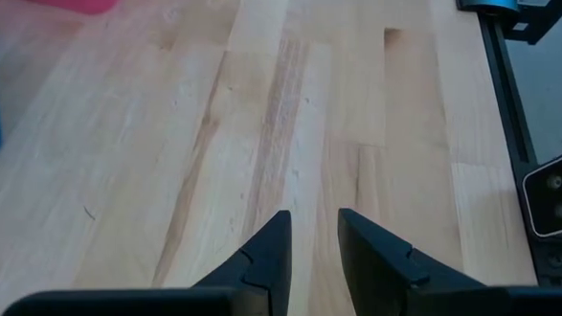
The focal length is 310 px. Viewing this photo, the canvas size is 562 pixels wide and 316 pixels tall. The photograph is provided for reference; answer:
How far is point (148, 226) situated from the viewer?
19.9cm

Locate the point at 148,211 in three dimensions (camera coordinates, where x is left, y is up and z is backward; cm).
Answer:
(8.7, -3.5, -20.4)

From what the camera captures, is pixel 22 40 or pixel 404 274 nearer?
pixel 404 274

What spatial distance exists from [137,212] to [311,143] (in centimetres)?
12.9

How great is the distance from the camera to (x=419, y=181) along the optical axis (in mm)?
216

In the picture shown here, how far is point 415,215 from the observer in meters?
0.20

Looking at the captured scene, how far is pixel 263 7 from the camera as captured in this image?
0.999ft

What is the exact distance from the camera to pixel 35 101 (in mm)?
247

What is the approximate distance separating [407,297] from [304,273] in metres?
0.14

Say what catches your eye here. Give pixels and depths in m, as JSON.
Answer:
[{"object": "black frame rail", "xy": [510, 96], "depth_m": 0.255}]

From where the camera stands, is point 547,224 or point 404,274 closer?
point 404,274

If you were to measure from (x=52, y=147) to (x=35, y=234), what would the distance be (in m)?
0.07

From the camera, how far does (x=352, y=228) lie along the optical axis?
0.287 ft

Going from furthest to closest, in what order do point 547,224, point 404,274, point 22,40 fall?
point 22,40 > point 547,224 > point 404,274

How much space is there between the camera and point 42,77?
25.9 centimetres

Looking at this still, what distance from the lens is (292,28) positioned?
0.29m

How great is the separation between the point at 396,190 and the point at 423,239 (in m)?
0.04

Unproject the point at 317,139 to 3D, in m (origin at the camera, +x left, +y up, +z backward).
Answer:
(-0.027, 0.014, -0.231)
